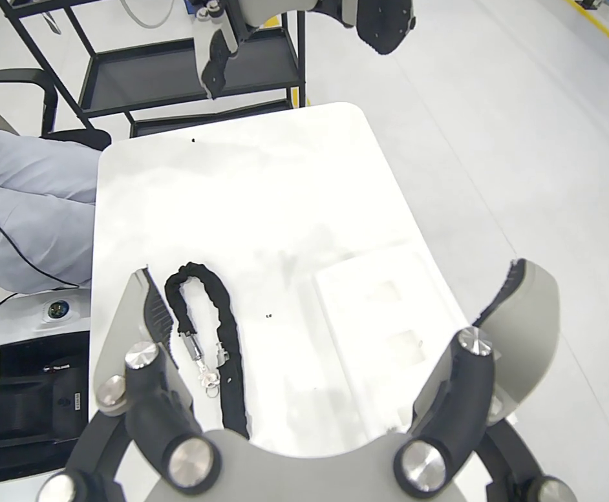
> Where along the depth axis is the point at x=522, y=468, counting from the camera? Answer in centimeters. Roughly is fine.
It's roughly 7 centimeters from the lens.
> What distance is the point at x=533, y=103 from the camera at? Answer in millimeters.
The camera is 1524 millimeters from the point at x=533, y=103.
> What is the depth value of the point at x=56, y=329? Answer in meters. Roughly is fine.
About 0.76 meters from the camera.
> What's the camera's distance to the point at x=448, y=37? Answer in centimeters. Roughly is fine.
Maybe 177 centimeters.
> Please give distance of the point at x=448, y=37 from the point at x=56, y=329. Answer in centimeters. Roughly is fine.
That's roughly 234 centimeters.
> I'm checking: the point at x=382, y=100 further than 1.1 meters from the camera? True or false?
True.
